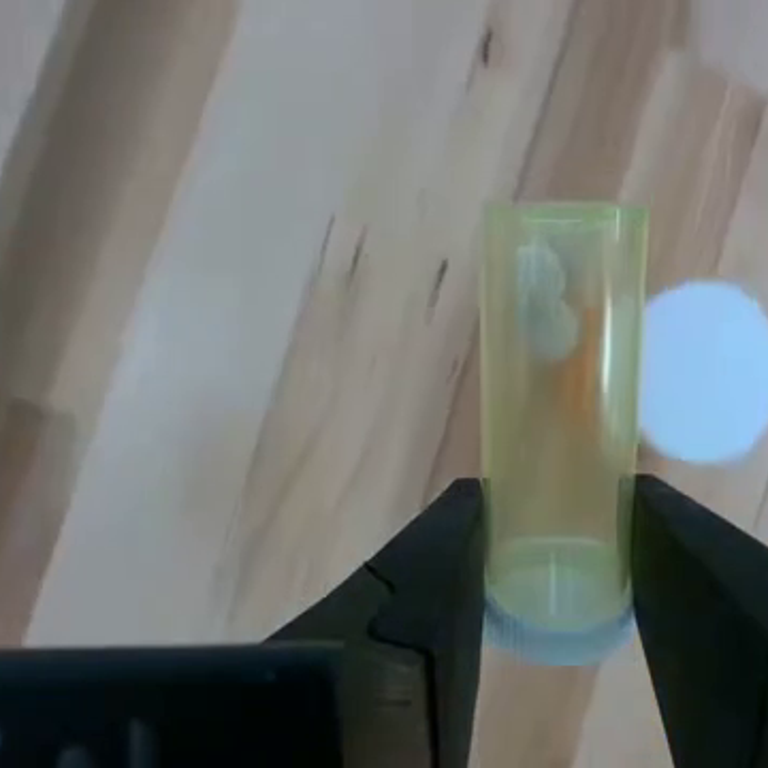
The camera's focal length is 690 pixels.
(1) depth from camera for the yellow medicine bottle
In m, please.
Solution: Approx. 0.09m.
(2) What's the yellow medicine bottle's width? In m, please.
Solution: Approx. 0.02m.
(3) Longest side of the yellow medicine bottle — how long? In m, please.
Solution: Approx. 0.06m.
